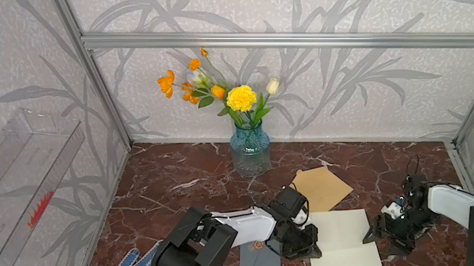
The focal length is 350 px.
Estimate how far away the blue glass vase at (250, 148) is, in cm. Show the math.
Actual span ≈ 12.0 cm
Opposite edges: (231, 150), (270, 147)
Span in pixels = √((270 - 231)² + (150 - 147)²) = 39 px
Depth = focal length · actual span / span in pixels = 350 · 12.0 / 39 = 107.7 cm
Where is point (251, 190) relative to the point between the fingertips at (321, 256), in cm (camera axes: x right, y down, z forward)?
-20.3, -17.1, 15.3
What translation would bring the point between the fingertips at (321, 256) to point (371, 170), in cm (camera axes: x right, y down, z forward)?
19.2, -23.3, 21.0
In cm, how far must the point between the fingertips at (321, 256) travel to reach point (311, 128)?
48.4
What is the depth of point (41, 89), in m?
0.842
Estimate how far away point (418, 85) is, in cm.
111.3
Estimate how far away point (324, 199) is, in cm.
107.3
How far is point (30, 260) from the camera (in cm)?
81.0
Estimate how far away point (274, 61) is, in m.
1.043
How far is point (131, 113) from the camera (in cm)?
117.9
